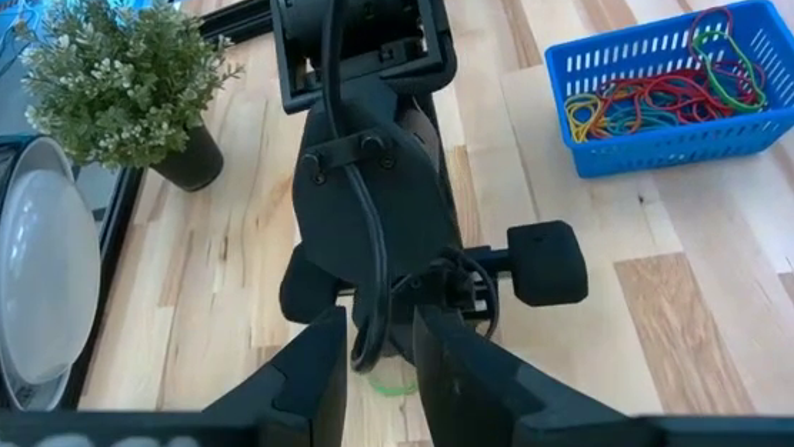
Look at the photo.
- Which direction and how far sideways to align the fingertips with the blue bin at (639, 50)?
- 23.5 centimetres to the right.
- How much up or down, in tool terms, separates the jaws' aim from the blue bin?
- 7.8 centimetres up.
- What is the depth value of the blue bin?
- 37.9 centimetres.
